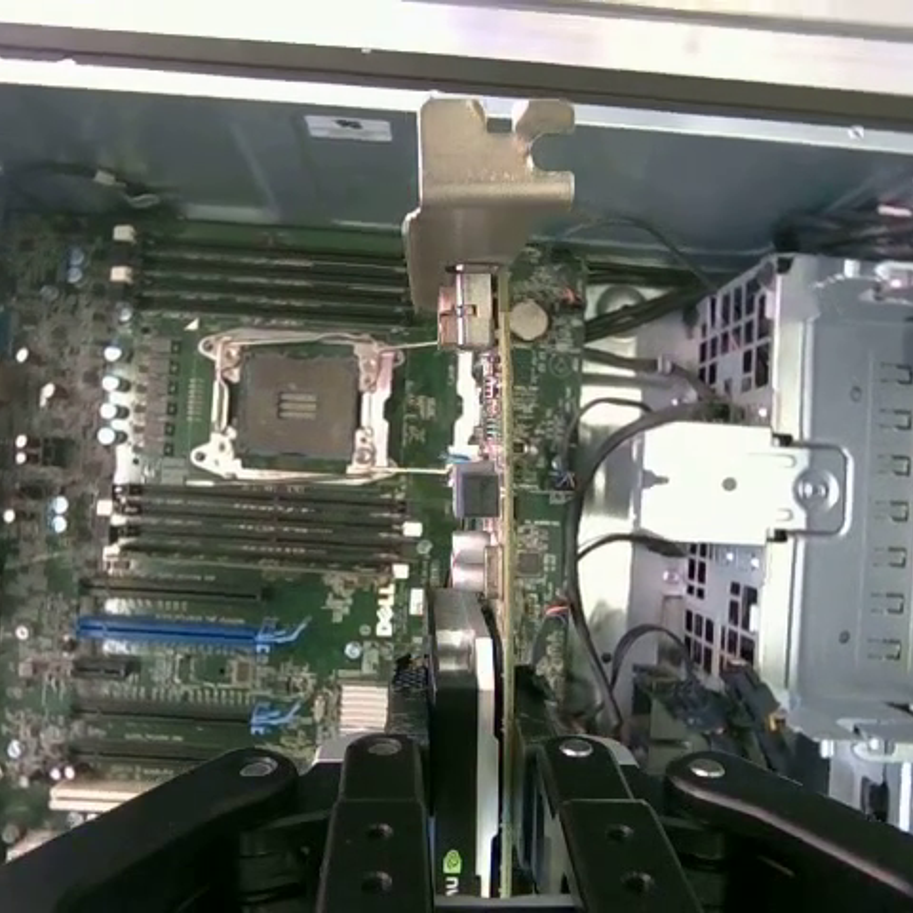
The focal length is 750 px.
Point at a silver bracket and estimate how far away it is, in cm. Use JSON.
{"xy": [723, 484], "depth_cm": 30.4}
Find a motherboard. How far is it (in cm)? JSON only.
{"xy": [240, 470], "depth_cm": 37.6}
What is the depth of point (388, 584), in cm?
37.7
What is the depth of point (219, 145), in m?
0.28
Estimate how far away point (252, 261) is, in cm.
37.8
